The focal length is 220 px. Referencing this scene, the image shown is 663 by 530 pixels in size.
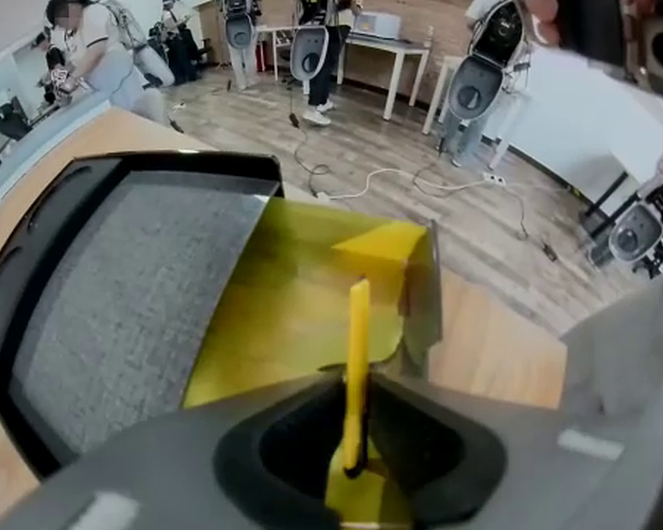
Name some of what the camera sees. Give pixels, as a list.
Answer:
- box [112, 316]

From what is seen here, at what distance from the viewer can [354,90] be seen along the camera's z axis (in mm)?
2553

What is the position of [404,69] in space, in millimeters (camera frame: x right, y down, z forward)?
(856, -2455, 2134)

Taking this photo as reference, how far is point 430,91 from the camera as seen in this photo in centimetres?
215.0

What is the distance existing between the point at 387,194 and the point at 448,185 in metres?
0.540

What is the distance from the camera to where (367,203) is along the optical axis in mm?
1370

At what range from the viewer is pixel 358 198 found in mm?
1388

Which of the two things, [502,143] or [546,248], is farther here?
[502,143]

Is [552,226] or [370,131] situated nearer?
[552,226]

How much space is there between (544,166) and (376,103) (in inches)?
85.75

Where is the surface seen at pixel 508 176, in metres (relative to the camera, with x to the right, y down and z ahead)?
(1.677, -0.855, 1.658)

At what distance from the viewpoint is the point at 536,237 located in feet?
4.166

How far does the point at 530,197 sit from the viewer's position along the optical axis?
4.978 feet

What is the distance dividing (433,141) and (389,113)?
571 millimetres

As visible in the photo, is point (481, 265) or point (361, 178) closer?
point (481, 265)

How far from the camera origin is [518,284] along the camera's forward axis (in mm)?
1069

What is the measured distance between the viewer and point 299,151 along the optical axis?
1.656m

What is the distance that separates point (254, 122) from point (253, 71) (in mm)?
2124
